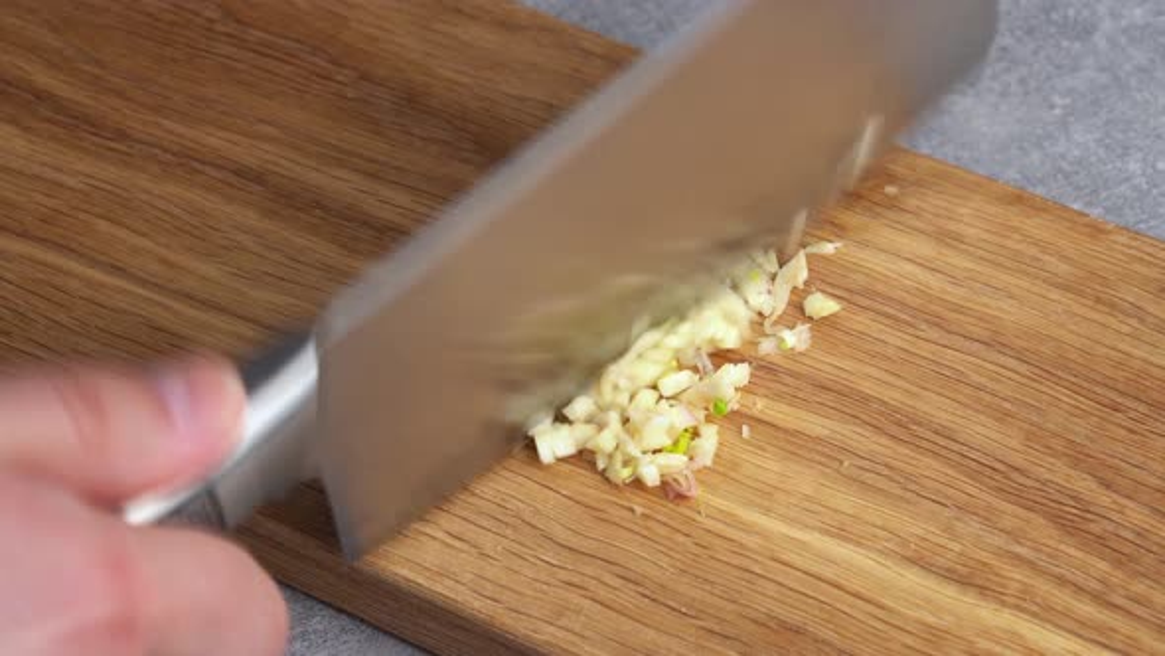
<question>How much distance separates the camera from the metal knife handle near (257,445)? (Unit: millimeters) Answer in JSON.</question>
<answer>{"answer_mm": 537}</answer>
